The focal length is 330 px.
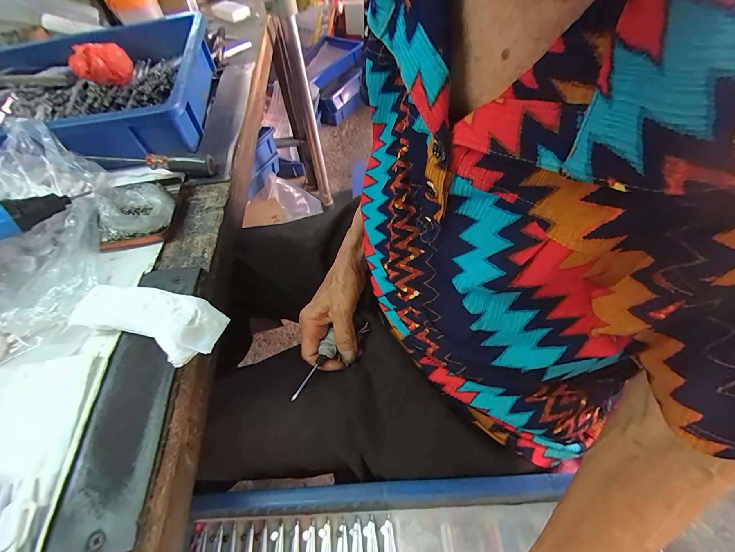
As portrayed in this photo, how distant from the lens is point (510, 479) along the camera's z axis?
0.295 metres

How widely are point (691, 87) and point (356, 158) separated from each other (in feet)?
5.105

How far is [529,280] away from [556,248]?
25 mm

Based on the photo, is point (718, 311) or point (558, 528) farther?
point (558, 528)

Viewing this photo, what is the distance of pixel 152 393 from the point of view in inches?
9.71

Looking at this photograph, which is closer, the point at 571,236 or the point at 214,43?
the point at 571,236

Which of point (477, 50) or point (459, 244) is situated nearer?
point (477, 50)

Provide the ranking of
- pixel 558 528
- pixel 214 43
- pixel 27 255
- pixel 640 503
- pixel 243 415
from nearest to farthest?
pixel 640 503, pixel 558 528, pixel 243 415, pixel 27 255, pixel 214 43

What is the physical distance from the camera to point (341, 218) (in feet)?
1.432

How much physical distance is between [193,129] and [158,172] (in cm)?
7.2

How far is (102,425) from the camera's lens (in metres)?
0.236

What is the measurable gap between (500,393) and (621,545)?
11.1cm

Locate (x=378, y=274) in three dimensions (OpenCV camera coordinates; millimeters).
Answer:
(11, -1, 324)

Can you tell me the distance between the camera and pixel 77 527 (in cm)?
20.1

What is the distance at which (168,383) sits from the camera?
0.250 metres

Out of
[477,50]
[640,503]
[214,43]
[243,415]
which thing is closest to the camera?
[477,50]

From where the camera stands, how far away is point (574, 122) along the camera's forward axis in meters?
0.127

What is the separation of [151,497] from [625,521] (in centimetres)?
30.3

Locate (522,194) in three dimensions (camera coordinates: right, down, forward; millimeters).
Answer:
(85, -44, 179)

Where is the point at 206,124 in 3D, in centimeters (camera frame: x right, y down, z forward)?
(-23.9, -22.5, 48.8)

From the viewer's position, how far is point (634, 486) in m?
0.209

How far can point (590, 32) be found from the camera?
0.364ft

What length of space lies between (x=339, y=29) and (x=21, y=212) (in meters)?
2.587
